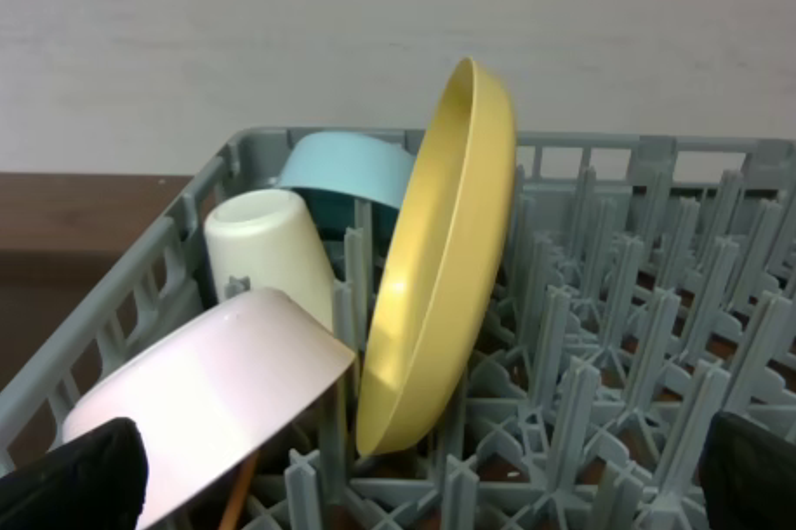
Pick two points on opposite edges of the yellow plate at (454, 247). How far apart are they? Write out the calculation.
Physical size ~ 14.7 cm
Opposite edges: (391, 450), (493, 77)
Apparent size = sqrt((493 - 391)**2 + (450 - 77)**2) = 387 px
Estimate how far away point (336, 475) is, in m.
0.257
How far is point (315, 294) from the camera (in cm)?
31.4
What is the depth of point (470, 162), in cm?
18.6
